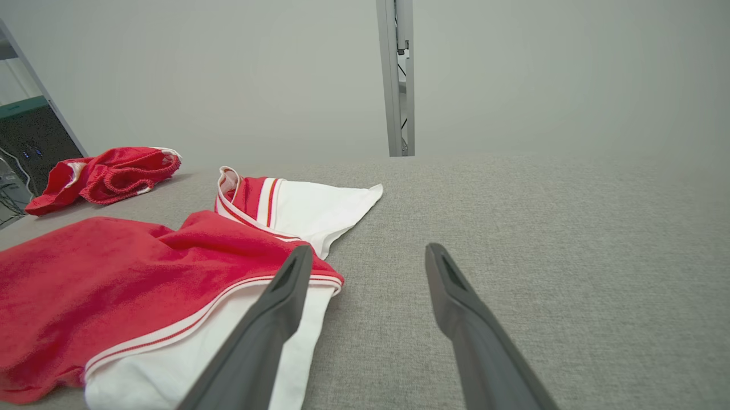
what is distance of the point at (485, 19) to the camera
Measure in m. 0.546 m.
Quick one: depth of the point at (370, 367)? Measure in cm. Close to 16.3 cm.
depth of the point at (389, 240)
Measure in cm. Maybe 24.8 cm.
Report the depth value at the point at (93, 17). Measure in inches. About 25.1 in.
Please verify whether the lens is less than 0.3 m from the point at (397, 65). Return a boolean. false
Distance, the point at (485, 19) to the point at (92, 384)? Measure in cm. Roughly 74.8 cm.
